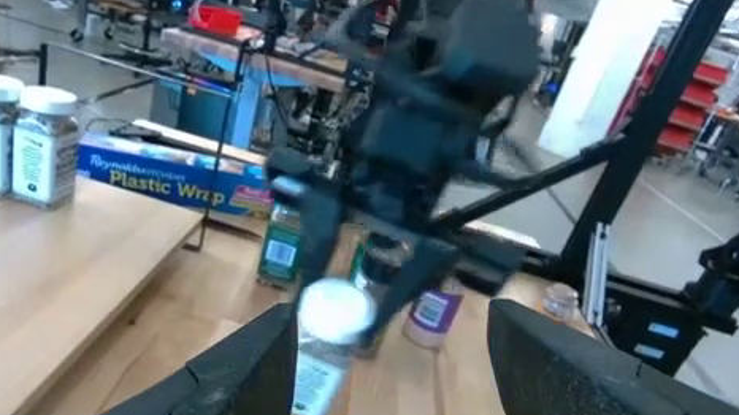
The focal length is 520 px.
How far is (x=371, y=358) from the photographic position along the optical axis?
49.0cm

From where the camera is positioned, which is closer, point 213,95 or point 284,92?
point 213,95

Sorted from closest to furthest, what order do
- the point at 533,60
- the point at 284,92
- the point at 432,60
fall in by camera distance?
1. the point at 533,60
2. the point at 432,60
3. the point at 284,92

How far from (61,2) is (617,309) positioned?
493.8cm

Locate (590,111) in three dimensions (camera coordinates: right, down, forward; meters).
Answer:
(1.794, -0.776, 4.319)

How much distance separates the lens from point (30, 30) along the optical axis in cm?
394.6

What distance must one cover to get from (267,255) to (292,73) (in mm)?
1772

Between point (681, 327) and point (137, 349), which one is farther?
point (681, 327)

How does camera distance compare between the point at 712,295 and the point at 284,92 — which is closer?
the point at 712,295

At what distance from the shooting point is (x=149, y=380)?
0.381 m

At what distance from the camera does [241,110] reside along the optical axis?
2.425 metres

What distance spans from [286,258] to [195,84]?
7.089 ft

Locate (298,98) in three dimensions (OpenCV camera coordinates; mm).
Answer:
(-420, -637, 3047)

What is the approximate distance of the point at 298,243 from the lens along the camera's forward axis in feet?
1.753

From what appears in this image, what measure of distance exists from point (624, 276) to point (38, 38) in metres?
4.493

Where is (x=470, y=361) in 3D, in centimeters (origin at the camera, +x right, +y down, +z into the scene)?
(10.4, 16.1, 53.4)

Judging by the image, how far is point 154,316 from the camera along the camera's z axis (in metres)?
0.452

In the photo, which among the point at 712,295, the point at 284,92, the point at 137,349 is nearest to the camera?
the point at 137,349

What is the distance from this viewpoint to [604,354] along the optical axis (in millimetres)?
78

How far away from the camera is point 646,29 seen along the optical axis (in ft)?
13.253

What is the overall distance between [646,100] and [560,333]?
73.0 centimetres

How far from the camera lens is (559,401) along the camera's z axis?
77 mm

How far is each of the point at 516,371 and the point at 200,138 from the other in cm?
90.6
